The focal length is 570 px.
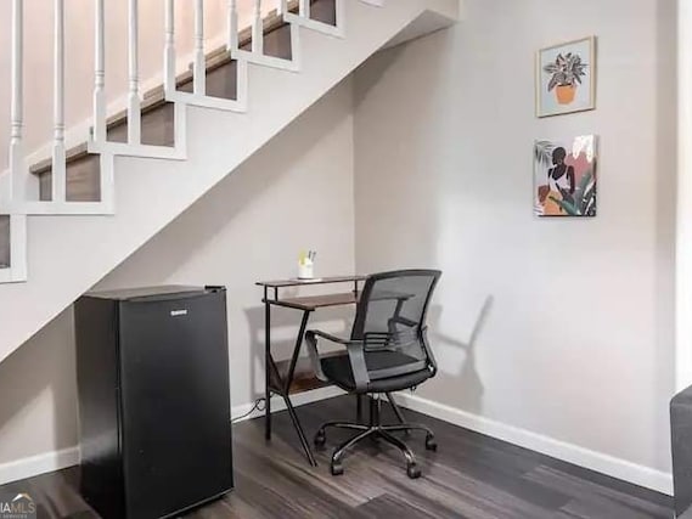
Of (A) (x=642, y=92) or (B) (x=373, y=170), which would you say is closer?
(A) (x=642, y=92)

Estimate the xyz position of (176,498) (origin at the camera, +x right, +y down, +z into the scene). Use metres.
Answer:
(-0.68, 0.97, 2.30)

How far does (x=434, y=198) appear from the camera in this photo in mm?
3448

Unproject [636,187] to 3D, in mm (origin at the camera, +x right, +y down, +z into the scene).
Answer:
(1290, -318, 2523)

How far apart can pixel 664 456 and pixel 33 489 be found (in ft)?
9.27

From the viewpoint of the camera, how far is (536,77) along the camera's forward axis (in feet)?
9.41

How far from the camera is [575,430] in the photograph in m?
2.79

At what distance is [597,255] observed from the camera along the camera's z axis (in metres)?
2.67

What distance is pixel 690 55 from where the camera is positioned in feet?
7.10

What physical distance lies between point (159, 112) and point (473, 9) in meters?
1.86

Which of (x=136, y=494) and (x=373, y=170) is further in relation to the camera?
(x=373, y=170)

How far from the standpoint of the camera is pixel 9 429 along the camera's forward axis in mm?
2697

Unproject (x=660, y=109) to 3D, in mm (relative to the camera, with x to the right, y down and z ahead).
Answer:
(1350, -641, 2437)

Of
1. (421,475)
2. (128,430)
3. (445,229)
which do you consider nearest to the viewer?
(128,430)

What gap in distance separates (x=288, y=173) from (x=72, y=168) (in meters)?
1.58

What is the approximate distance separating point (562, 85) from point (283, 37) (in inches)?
53.4

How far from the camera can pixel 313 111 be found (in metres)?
3.77

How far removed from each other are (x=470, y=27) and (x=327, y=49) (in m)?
0.95

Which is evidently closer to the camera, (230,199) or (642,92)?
(642,92)

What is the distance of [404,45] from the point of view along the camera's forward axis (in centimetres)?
358

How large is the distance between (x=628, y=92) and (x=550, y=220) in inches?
26.5

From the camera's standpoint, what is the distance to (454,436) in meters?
3.17

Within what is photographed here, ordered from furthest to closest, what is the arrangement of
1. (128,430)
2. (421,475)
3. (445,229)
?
(445,229) > (421,475) > (128,430)
